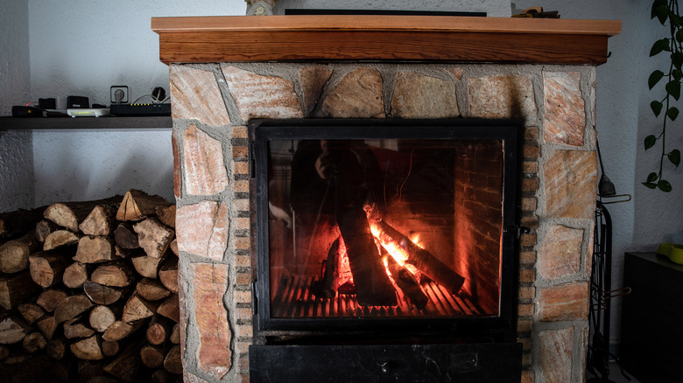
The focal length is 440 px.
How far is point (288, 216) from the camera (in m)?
1.192
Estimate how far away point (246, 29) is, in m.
1.107
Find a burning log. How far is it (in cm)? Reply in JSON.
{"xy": [418, 257], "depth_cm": 124.9}
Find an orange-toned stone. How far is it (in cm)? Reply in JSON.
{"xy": [212, 318], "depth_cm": 120.2}
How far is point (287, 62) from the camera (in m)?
1.166
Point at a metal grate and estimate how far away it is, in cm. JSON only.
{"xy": [348, 305], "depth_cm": 121.6}
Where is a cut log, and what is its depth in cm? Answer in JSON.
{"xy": [364, 258], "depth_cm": 123.4}
